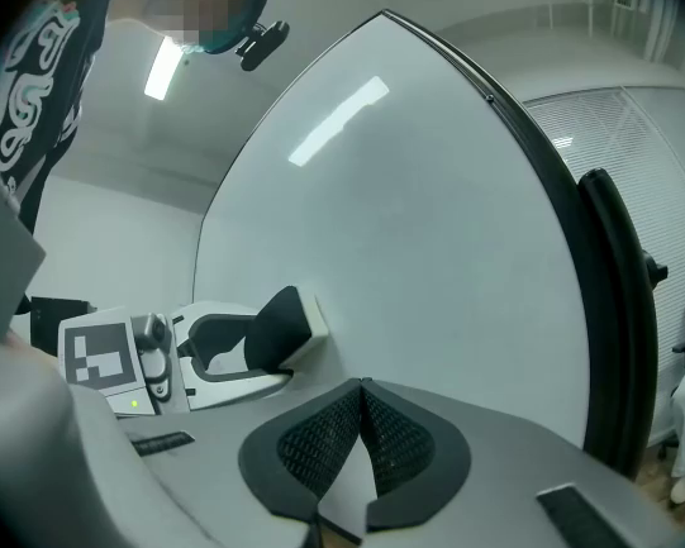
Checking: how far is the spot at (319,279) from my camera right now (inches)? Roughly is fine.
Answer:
7 in.
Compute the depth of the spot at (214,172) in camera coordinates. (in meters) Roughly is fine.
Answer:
2.05 m or so.
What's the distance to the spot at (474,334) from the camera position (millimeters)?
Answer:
Roughly 88 mm from the viewpoint.
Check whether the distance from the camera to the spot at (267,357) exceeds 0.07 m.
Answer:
yes
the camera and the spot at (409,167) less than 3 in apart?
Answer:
no
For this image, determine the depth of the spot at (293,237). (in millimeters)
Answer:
I'd say 223 mm.
